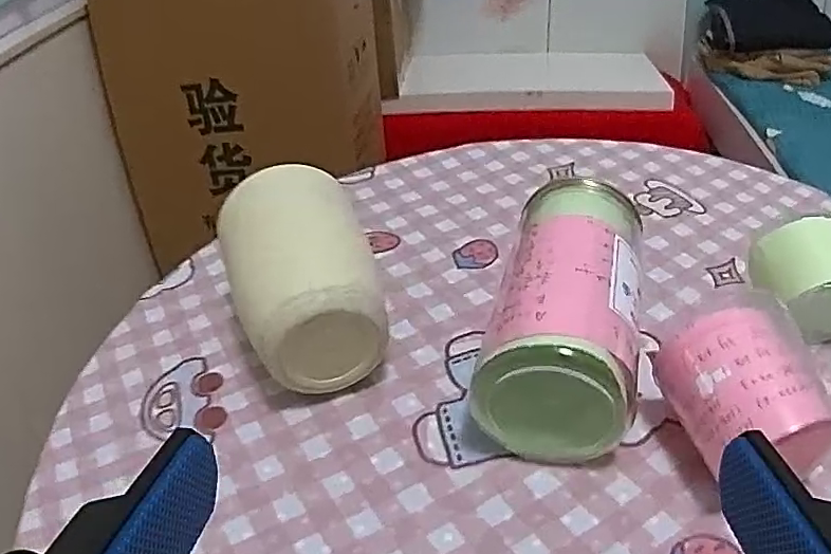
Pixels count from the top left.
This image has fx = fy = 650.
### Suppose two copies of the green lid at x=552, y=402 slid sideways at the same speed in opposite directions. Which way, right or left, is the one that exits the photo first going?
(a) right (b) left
(a)

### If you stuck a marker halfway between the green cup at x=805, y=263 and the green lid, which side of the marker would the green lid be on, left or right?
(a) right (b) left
(b)

